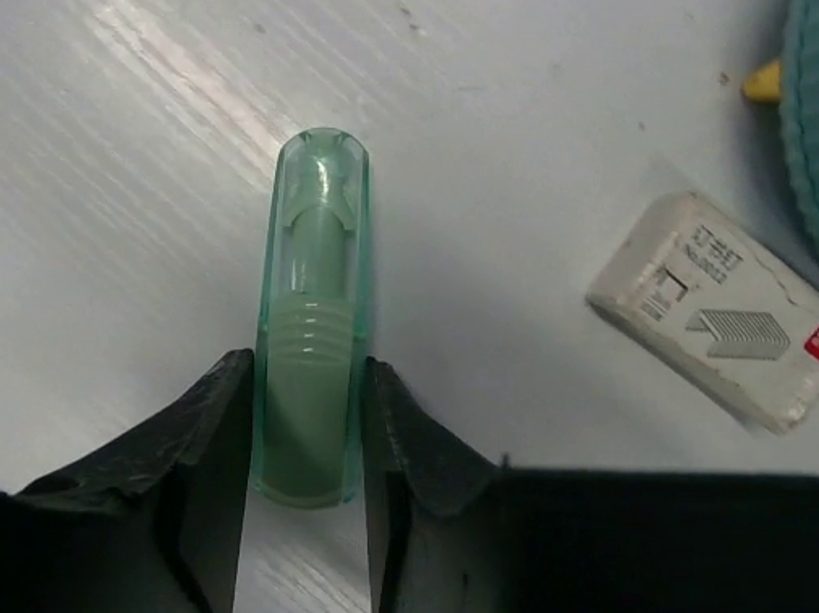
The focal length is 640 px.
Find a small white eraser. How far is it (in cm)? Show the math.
Location: (690, 287)
Opposite edges: (683, 371), (771, 253)
Apparent size = √((771 − 683)² + (371 − 253)²) = 147 px
Real size ≈ 3.2 cm
Depth = focal length × real size ÷ apparent size = 640 × 3.2 ÷ 147 = 13.9 cm
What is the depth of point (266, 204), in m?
0.146
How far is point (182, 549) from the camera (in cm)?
7.4
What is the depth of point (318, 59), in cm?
14.4
